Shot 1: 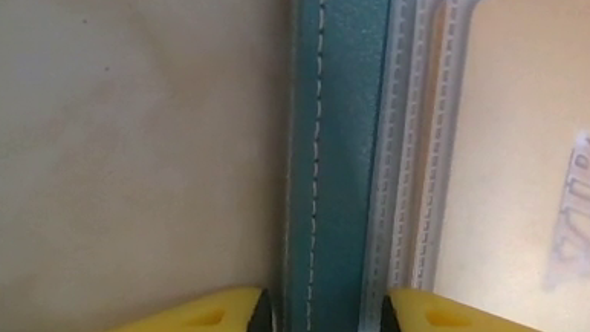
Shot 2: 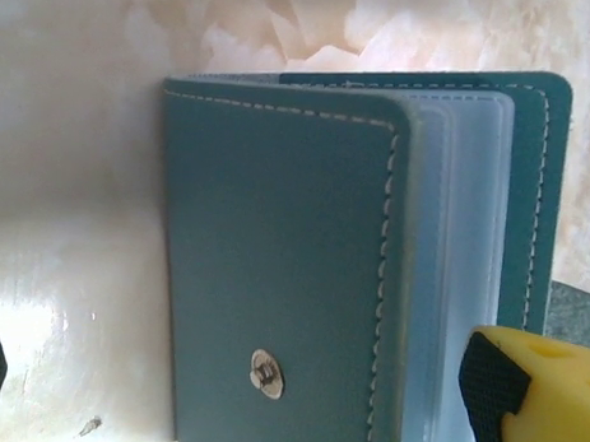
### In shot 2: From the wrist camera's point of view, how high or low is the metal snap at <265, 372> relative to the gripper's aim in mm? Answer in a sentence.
In the gripper's frame, the metal snap at <265, 372> sits relative to its pointing line, up or down, at 8 mm down.

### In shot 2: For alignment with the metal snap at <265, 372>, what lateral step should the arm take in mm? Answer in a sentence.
In the left-right direction, the metal snap at <265, 372> is displaced from the claw by 7 mm to the right.

